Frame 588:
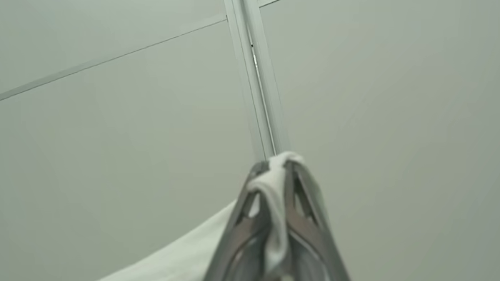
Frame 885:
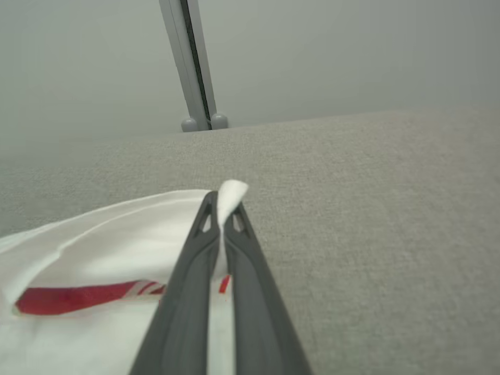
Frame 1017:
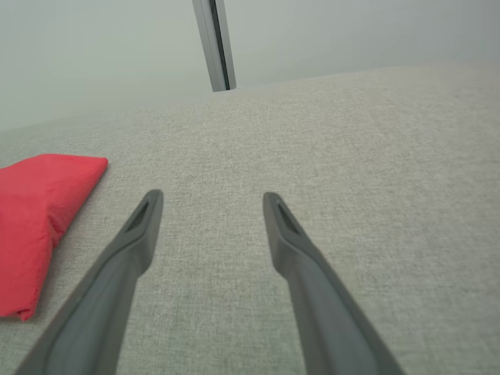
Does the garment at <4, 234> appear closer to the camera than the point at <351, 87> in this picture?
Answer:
Yes
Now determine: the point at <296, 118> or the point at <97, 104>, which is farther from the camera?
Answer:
The point at <97, 104>
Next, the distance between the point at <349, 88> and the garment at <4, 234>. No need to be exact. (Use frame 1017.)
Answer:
14 in
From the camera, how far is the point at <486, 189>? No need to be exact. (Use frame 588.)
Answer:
22 in
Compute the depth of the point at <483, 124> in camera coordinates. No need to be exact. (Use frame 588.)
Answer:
23 in
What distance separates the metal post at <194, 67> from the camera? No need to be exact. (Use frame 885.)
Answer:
20 in
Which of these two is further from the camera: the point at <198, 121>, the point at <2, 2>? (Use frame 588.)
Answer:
The point at <2, 2>
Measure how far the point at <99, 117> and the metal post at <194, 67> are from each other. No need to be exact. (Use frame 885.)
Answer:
10 in
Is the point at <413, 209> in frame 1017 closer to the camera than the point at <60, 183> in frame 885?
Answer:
Yes
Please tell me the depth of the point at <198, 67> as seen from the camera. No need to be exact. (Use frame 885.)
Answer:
20 in
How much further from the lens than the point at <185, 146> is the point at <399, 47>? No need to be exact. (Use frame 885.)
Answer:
9 in
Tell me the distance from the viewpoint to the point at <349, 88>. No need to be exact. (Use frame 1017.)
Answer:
12 in
